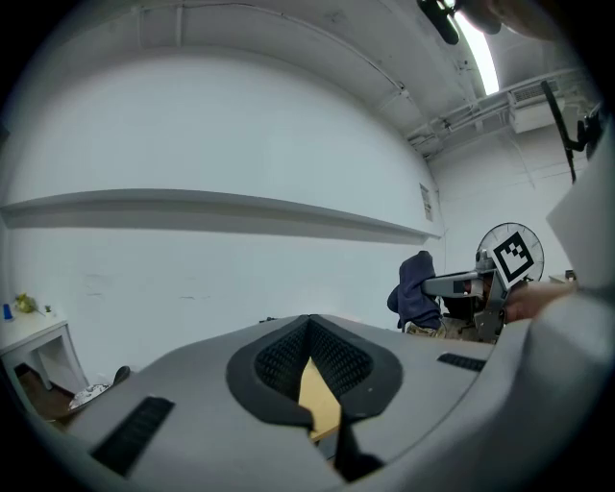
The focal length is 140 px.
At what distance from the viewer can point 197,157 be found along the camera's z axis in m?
0.527

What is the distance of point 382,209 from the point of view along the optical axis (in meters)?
1.135

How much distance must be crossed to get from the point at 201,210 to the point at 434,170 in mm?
3669

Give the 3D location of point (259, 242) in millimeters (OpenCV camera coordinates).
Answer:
(-272, -18, 806)

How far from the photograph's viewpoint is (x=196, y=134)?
1.705ft

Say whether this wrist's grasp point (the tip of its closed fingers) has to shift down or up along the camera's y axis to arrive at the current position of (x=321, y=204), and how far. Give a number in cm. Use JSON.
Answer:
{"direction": "up", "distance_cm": 29.8}

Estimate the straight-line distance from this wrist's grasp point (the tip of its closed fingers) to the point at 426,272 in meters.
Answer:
0.220

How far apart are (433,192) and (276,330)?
3.261 meters

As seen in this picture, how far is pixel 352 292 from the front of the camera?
1085mm

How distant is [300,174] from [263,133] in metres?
0.332

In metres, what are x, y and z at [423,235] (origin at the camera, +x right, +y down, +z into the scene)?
(1.734, -0.149, 1.840)

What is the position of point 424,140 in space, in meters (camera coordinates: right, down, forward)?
(2.008, -1.814, 1.763)

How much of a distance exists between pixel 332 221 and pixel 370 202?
340 millimetres

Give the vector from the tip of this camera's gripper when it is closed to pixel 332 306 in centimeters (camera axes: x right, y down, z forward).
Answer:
(17.4, 38.0, 88.0)

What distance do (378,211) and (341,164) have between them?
47.2 centimetres

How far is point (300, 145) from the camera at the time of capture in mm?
803

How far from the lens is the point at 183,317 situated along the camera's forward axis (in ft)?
1.853

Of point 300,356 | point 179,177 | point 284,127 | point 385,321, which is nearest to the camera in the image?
point 300,356

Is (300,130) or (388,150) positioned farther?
(388,150)

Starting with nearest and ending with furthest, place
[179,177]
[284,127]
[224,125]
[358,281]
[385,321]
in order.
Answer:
[179,177], [224,125], [284,127], [358,281], [385,321]

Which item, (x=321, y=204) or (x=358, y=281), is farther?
(x=358, y=281)

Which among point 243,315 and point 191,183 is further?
point 243,315

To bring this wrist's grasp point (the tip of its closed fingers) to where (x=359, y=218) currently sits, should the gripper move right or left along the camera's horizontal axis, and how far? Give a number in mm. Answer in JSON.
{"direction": "right", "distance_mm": 391}

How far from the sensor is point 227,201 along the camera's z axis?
0.683 m

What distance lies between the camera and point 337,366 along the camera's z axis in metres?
0.072

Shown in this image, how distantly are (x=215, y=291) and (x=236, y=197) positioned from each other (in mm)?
495

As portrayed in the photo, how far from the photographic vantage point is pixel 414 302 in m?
0.210
